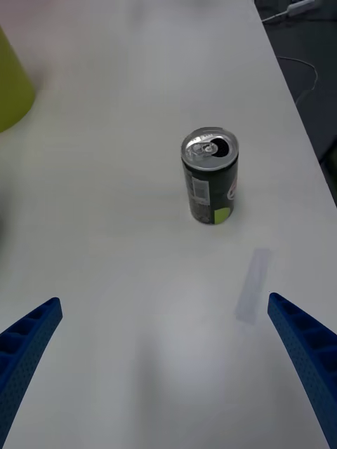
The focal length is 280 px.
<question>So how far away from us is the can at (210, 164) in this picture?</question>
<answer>24.1 centimeters</answer>
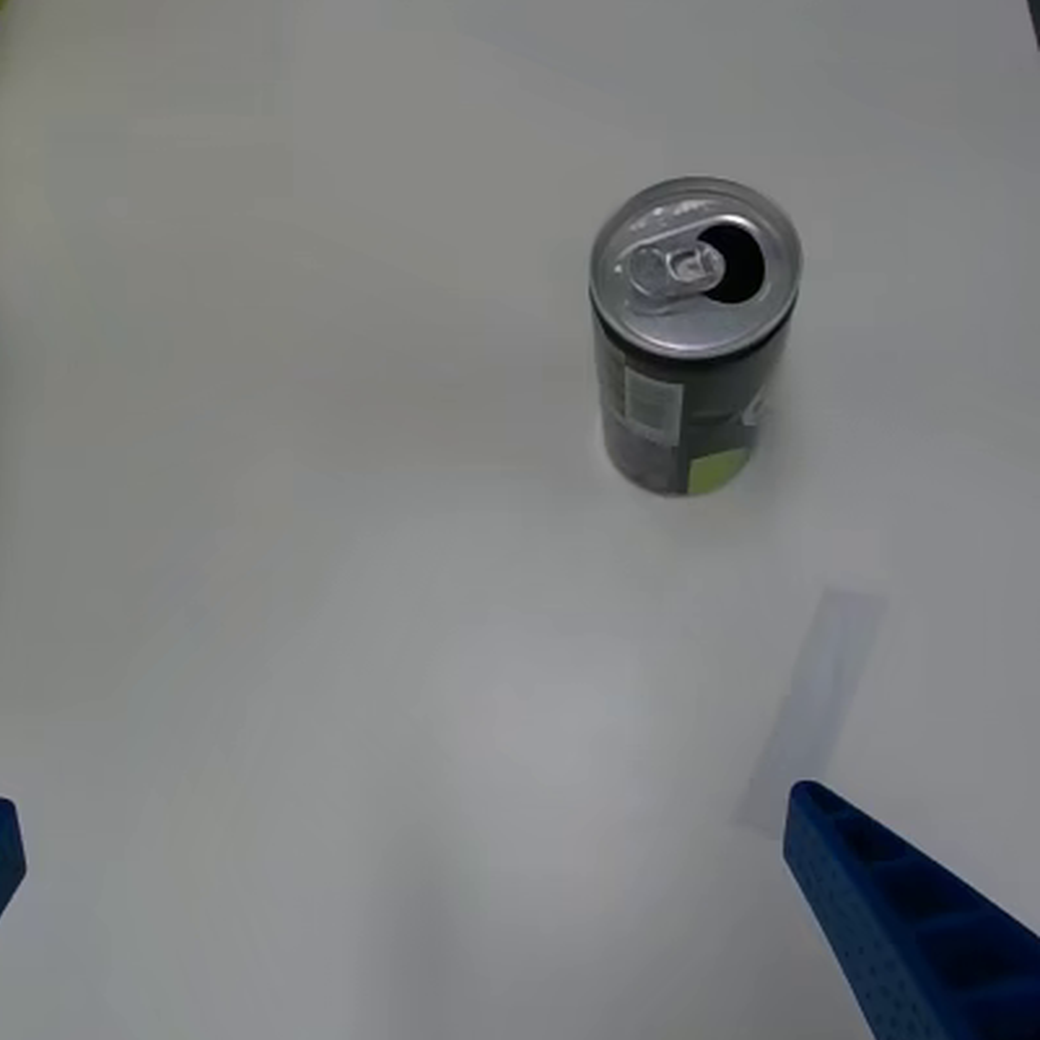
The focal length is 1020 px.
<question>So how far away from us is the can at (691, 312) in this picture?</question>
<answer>25.2 centimeters</answer>
